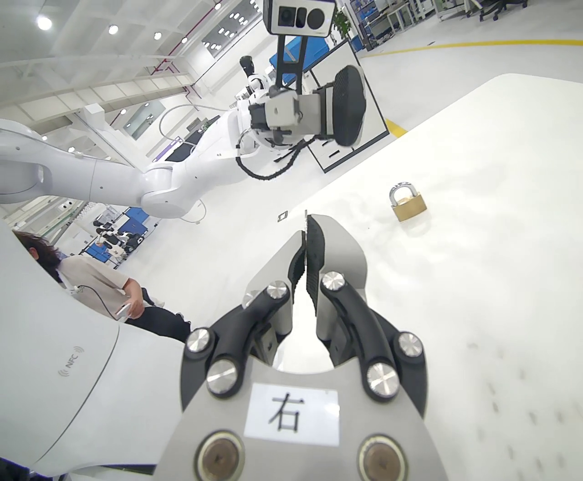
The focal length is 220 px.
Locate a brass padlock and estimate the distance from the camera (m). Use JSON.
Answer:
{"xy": [408, 203], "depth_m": 0.323}

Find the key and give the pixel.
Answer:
(310, 220)

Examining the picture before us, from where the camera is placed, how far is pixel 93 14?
296.4 centimetres

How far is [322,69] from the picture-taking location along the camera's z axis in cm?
165.3

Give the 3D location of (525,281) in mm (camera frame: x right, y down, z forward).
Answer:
(219, 49, 197)

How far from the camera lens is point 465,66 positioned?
218.0cm

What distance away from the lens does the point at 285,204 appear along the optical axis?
2.370m

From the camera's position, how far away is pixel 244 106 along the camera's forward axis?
332mm

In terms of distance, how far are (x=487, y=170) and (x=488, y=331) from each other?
235mm

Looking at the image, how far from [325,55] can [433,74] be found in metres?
1.713

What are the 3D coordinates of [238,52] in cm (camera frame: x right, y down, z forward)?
(-145.4, -445.8, 525.3)

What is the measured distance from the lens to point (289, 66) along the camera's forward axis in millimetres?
255

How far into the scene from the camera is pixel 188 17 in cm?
471.0

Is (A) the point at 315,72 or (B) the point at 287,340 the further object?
(A) the point at 315,72

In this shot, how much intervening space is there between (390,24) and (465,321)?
6.491 m

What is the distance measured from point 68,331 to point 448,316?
0.481 meters

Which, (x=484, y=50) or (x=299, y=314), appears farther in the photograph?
(x=484, y=50)

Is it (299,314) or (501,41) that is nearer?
(299,314)

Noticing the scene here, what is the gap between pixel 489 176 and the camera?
11.68 inches
